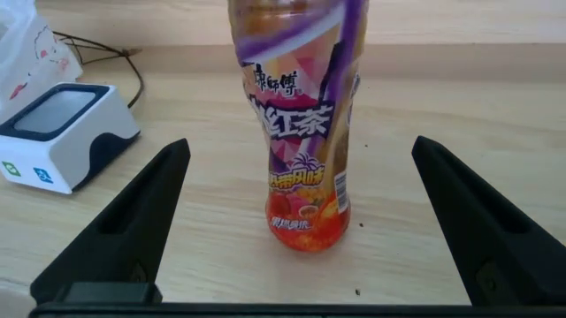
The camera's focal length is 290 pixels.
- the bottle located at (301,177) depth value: 16.8 cm
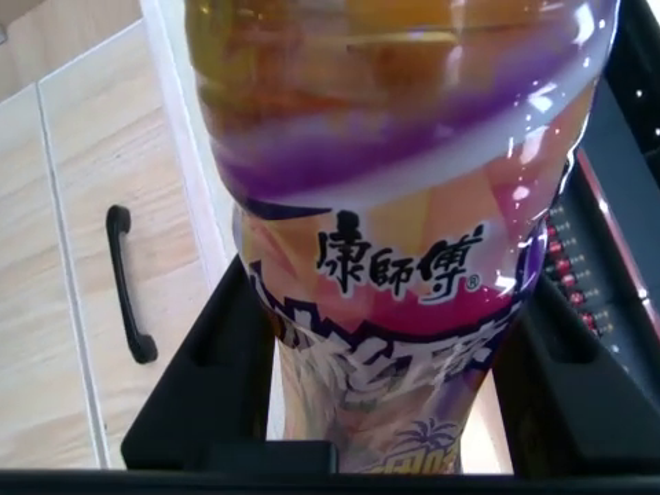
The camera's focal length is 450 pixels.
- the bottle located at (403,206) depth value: 6.4 cm
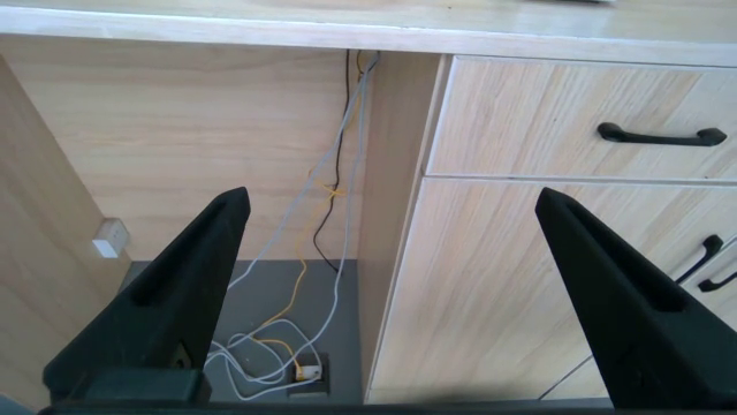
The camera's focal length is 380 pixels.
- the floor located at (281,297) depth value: 113.0 cm
